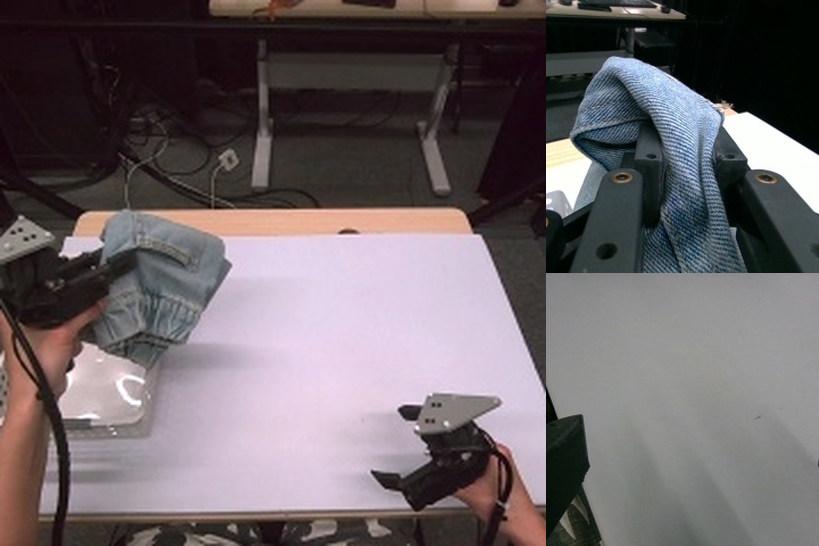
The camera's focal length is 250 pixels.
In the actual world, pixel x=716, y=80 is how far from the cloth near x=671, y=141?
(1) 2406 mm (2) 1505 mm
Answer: (2)
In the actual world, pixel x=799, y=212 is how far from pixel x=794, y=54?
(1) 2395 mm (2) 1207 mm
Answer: (2)
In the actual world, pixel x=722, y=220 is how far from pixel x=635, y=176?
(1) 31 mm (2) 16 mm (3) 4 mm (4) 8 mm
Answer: (1)
